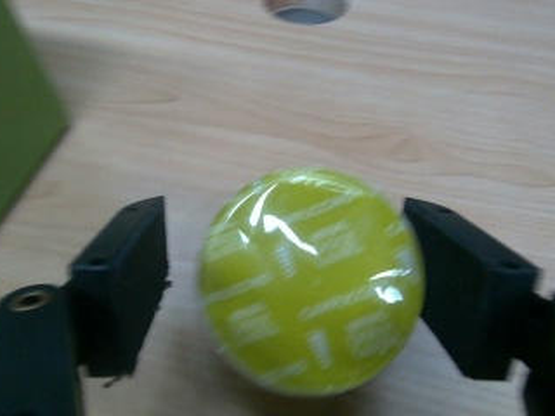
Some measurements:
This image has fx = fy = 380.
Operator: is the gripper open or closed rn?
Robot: Open, fingers apart
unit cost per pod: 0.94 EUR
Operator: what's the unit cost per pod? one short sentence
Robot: The unit cost per pod is 0.94 EUR.
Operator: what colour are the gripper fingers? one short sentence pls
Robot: The gripper fingers are black.
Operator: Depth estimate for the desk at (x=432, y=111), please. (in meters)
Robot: 0.179 metres.
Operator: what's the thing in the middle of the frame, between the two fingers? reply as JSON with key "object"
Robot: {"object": "round capsule with a shiny printed lid"}
